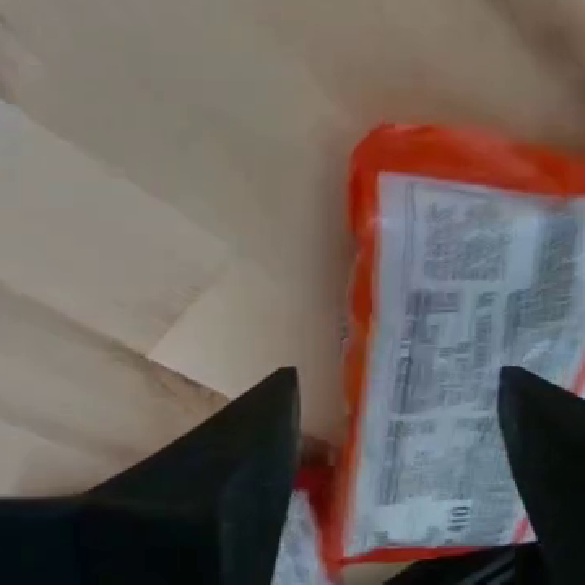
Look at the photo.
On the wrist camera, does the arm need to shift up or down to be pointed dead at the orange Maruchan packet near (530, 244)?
Up.
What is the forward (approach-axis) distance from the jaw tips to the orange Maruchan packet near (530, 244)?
2.4 centimetres.
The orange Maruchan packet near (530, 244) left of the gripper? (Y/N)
N.
